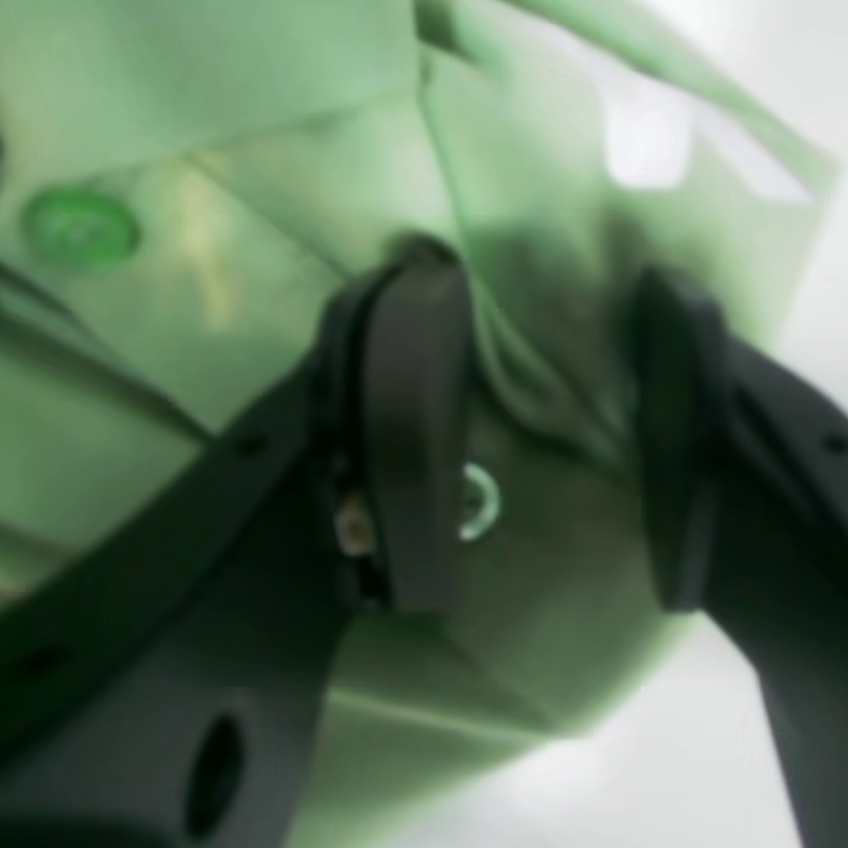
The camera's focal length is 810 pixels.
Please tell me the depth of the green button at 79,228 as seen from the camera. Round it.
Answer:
12 centimetres
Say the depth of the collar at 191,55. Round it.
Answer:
11 centimetres
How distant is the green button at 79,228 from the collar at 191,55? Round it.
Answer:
3 centimetres
